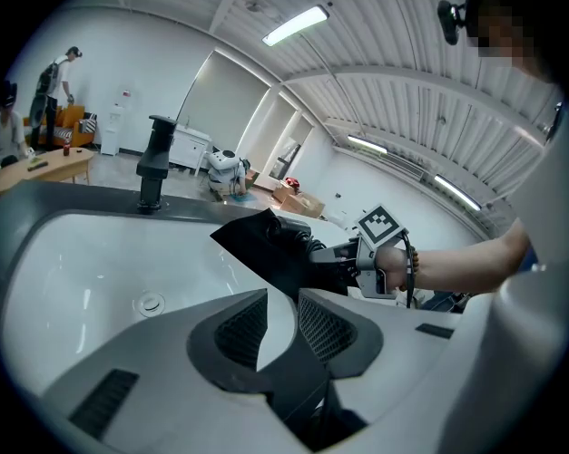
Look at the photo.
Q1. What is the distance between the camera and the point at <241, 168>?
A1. 202.8cm

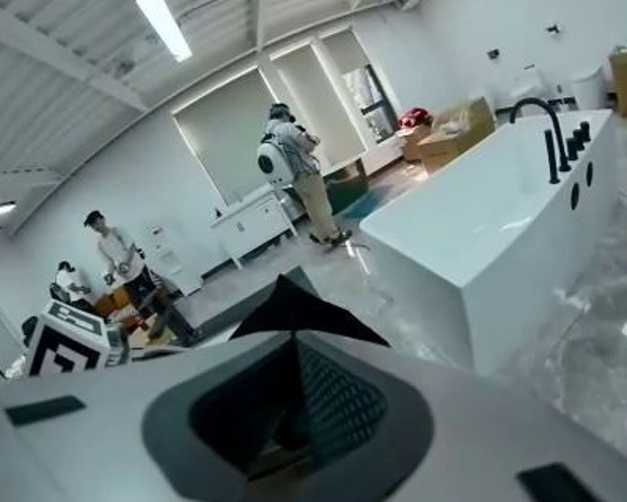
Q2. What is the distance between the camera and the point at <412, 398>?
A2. 7.2cm

